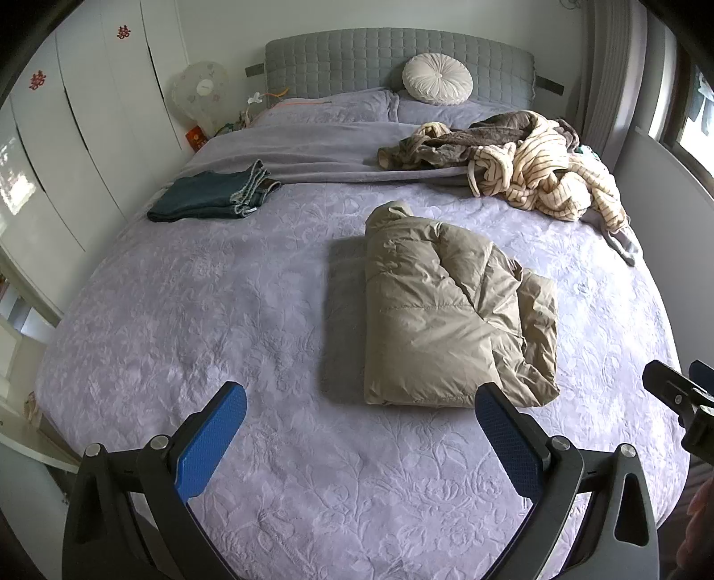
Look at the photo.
> Is the wide bed at x=223, y=312 nearer the camera than the folded tan jacket at x=446, y=312 is?
no
> Calculate the distance from the spot at x=382, y=197 to the wide bed at x=223, y=312.
48.6 centimetres
> what depth is the round cushion at x=437, y=80 at
101.3 centimetres
> What's the distance to the spot at x=388, y=435 from the camera position?
35.5 centimetres
> How far does the camera sit from the spot at x=296, y=255?
57.0 centimetres
